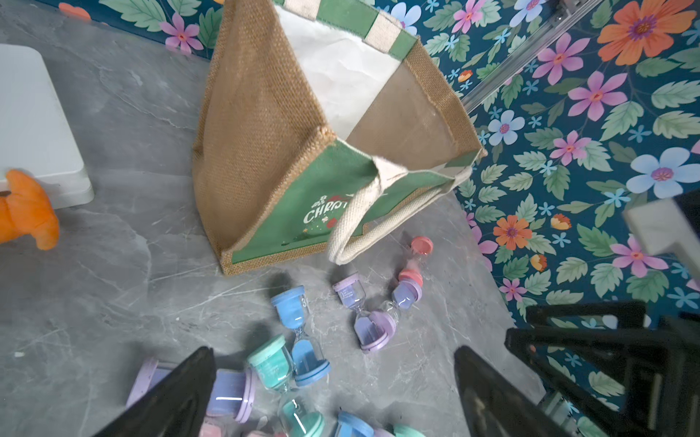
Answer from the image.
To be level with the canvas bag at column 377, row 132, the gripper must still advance 35.3 centimetres.
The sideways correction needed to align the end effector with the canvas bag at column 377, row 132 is 6.4 centimetres right.
